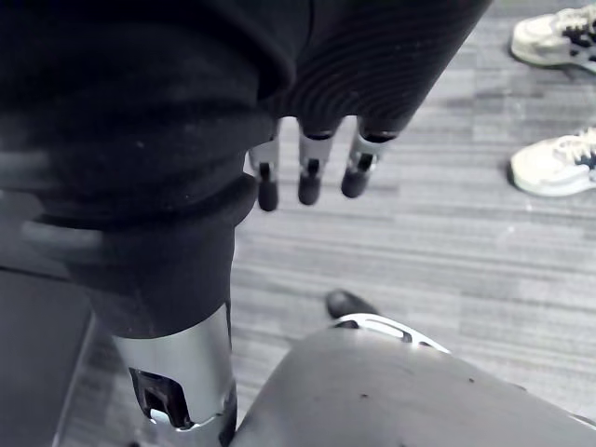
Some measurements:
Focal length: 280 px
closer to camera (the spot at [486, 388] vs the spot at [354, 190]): The spot at [486, 388]
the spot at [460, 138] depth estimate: 63.1 cm
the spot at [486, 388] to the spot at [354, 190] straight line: 11.6 cm
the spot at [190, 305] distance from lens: 6.3 cm
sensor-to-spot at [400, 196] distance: 62.9 cm
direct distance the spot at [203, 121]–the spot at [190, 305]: 4.0 cm
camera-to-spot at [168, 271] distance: 5.5 cm
